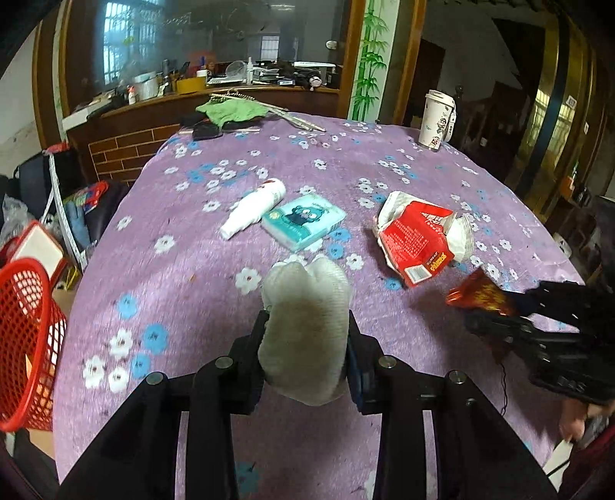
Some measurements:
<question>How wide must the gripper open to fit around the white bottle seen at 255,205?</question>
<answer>0.031m</answer>
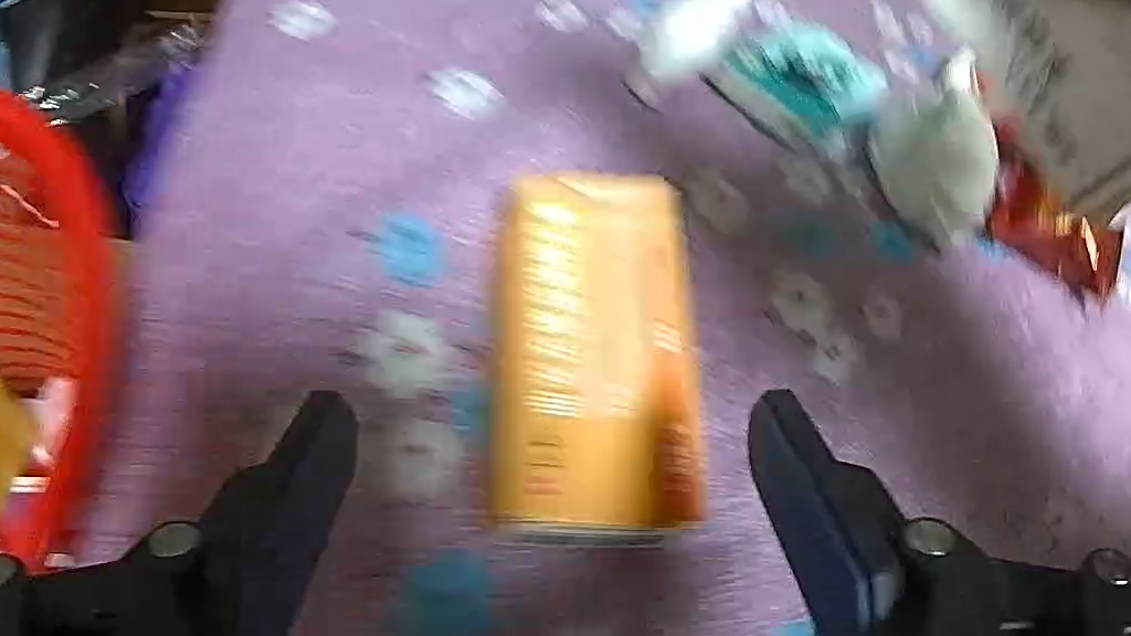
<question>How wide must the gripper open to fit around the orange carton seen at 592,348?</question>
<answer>0.051m</answer>
